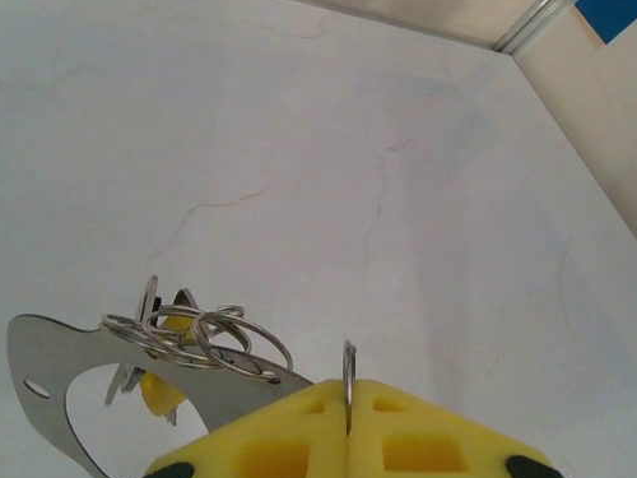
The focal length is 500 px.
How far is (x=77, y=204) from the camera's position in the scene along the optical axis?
0.34 meters

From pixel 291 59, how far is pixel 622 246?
0.55m

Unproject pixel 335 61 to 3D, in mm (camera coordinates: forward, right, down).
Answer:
(587, 21, -210)

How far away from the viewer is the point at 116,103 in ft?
1.30

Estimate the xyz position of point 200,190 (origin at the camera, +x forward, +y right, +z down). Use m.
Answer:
(0.394, -0.091, -0.038)

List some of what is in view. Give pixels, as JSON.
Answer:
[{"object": "flat silvery plate", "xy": [55, 362]}, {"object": "keyring", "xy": [194, 343]}]

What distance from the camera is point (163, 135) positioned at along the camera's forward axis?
40.4 centimetres

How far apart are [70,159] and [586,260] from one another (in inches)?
23.92

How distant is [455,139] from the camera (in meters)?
0.63

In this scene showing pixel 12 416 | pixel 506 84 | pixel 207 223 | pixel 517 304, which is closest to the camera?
pixel 12 416

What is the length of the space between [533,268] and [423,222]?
16.2 cm

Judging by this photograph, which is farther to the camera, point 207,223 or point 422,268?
point 422,268

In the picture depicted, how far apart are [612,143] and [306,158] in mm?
604

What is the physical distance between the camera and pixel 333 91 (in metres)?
0.55

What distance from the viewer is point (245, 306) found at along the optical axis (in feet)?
1.19

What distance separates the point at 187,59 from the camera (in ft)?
1.52

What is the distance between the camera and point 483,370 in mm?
447

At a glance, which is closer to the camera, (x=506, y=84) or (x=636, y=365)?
(x=636, y=365)
